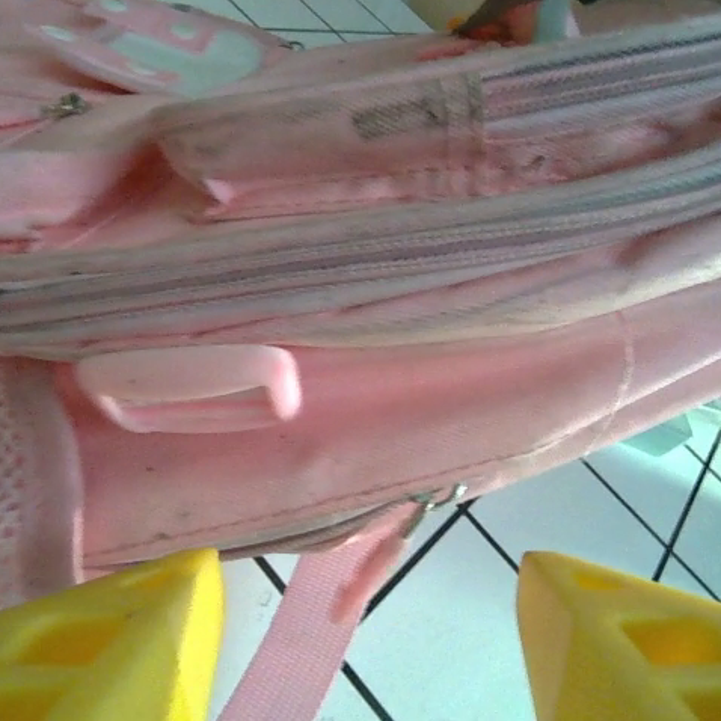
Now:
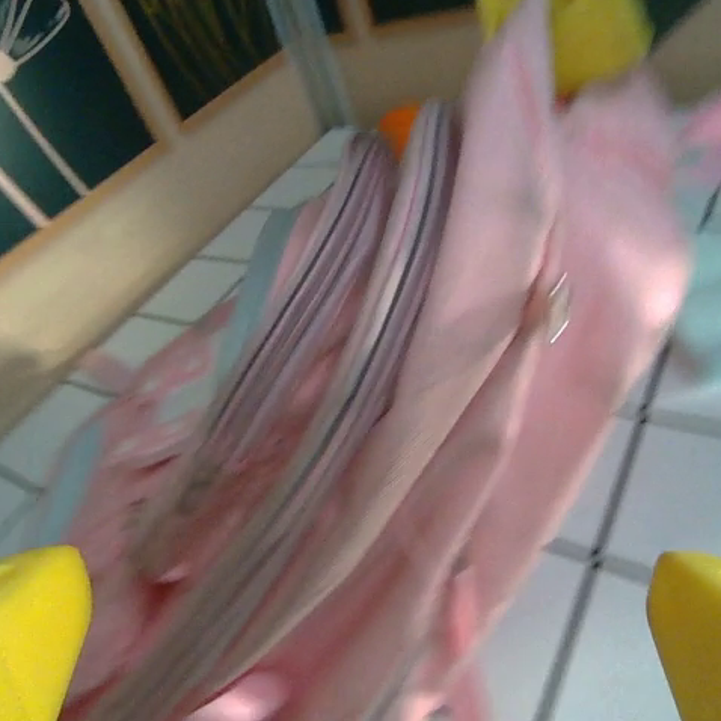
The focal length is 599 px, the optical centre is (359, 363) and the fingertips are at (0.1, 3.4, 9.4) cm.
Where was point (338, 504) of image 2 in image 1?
[617, 249]
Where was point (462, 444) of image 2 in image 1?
out of view
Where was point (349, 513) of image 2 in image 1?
[633, 268]
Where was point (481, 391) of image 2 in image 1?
out of view
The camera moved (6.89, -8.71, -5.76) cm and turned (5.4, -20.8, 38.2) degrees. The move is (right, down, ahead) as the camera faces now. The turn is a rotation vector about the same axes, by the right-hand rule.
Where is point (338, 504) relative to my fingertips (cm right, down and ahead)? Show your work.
Same point in image 1: (617, 249)
Lens distortion: small
Corrected for the turn = (617, 249) rotated by (-5.4, 20.8, -38.2) degrees = (757, 46)
Disparity in y = 46 − 504 = -458 px
Pixels from centre = 46 − 363 = -317 px
Depth = (focal length × move down − pixels from centre × move ahead) / disparity = (599 × (-8.71) − (-317) × (-5.76)) / (-458) = (-5217.29 − 1825.92) / (-458) = -7043.21 / (-458) = 15.4 cm
Right of the camera = (x − centre x) × depth / focal length = (338 − 359) × 15.4 / 599 = -0.5 cm
Down from the camera = (y − centre y) × depth / focal length = (504 − 363) × 15.4 / 599 = 3.6 cm
From the fingertips = (right, down, depth) − fingertips = (-0.5, 3.6, 15.4) − (0.1, 3.4, 9.4) = (-0.6, 0.2, 6.0) cm
Between the fingers? no
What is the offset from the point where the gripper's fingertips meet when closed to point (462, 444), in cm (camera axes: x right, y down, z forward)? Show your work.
Same point in image 1: out of view, so can't triangulate
Depth by eye ≈ 15.0 cm
Right of the camera = (x − centre x) × depth / focal length = (462 − 359) × 15.0 / 599 = 2.6 cm
Down from the camera = (y − centre y) × depth / focal length = (444 − 363) × 15.0 / 599 = 2.0 cm
From the fingertips = (right, down, depth) − fingertips = (2.6, 2.0, 15.0) − (0.1, 3.4, 9.4) = (2.5, -1.4, 5.6) cm
Between the fingers? no
